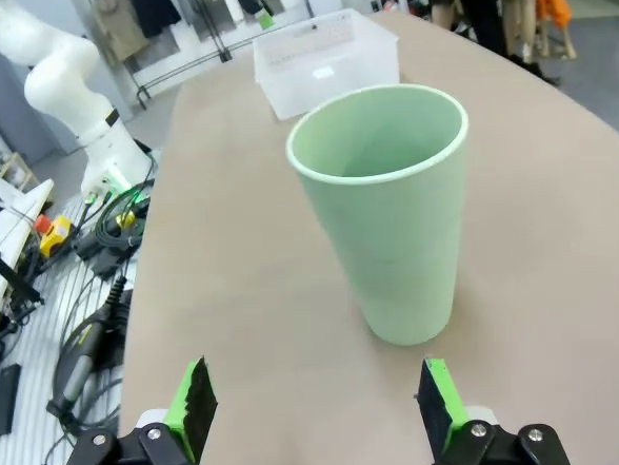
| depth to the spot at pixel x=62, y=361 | 526 millimeters |
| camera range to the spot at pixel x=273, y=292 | 330 millimeters |
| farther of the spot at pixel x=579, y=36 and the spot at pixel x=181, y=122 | the spot at pixel x=579, y=36 |
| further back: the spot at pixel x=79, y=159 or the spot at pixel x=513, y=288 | the spot at pixel x=79, y=159 |
